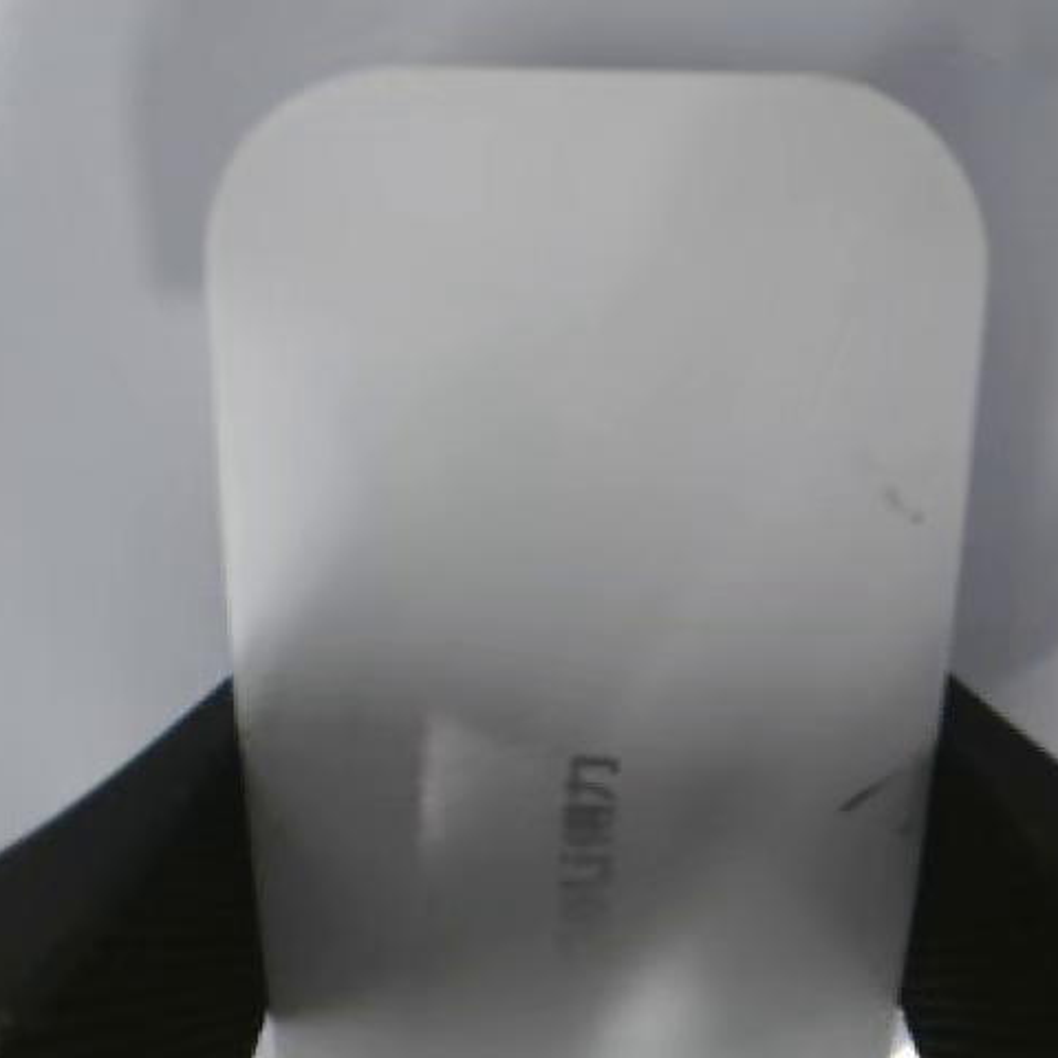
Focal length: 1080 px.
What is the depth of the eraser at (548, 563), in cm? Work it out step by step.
Actual size: about 6.0 cm
Edge pixels: (225, 563), (959, 563)
Size in pixels = 959 - 225 = 734 px
Depth = focal length * actual size / size in pixels = 1080 * 6.0 / 734 = 8.8 cm
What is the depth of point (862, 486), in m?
0.09
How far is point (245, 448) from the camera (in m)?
0.09
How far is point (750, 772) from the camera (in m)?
0.09
